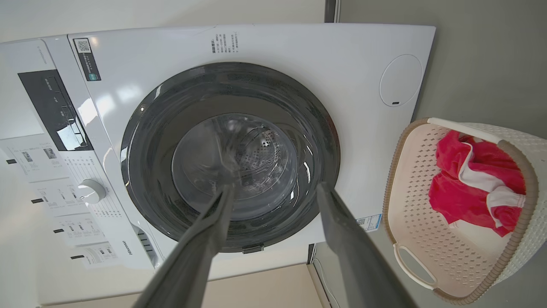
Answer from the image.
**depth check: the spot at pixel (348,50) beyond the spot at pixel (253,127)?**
No.

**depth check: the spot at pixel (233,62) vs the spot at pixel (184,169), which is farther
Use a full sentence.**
From the camera's viewpoint, the farther of the spot at pixel (233,62) and the spot at pixel (184,169) is the spot at pixel (184,169).

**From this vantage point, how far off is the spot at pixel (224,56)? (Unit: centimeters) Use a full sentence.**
From the viewpoint of this photo, the spot at pixel (224,56) is 35.3 centimeters away.

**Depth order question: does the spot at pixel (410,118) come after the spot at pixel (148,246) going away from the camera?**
No.

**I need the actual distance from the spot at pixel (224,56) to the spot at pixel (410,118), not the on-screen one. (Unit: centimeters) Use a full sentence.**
Measured point to point, the spot at pixel (224,56) and the spot at pixel (410,118) are 44.3 centimeters apart.

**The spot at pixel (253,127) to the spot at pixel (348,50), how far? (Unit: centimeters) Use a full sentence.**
The distance of the spot at pixel (253,127) from the spot at pixel (348,50) is about 24.9 centimeters.

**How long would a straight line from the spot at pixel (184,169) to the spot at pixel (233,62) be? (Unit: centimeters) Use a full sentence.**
The straight-line distance between the spot at pixel (184,169) and the spot at pixel (233,62) is 27.3 centimeters.

